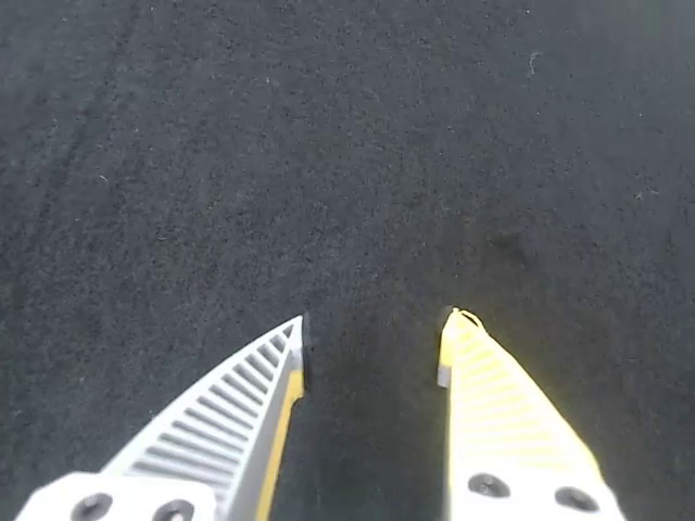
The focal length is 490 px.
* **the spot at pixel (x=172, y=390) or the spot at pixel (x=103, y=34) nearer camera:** The spot at pixel (x=172, y=390)
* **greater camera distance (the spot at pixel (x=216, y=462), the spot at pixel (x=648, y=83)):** The spot at pixel (x=648, y=83)
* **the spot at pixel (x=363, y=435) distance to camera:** 6.4 inches
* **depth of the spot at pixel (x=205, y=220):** 6.9 inches
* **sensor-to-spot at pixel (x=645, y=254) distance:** 8.1 inches
